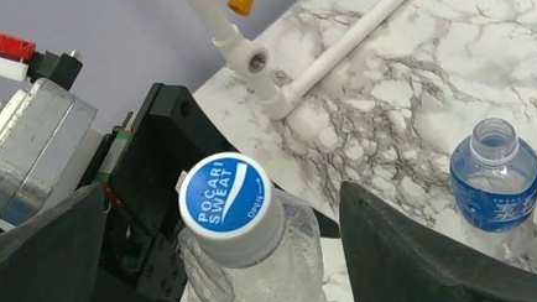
Q1. Which would a vertical shutter slit moving right-to-left across the frame expose first, the white cap located at (230, 209) or the blue-labelled bottle located at (495, 166)?
A. the white cap
B. the blue-labelled bottle
A1. B.

Q2. Were the white cap located at (230, 209) and the blue-labelled bottle located at (495, 166) swapped, would the camera then see the white cap located at (230, 209) to the right or left of the blue-labelled bottle located at (495, 166)?
A. left
B. right
A2. B.

Q3. A robot reported the white cap located at (230, 209) as the more distant object compared with the blue-labelled bottle located at (495, 166). Was that report accurate?
A. no
B. yes
A3. A.

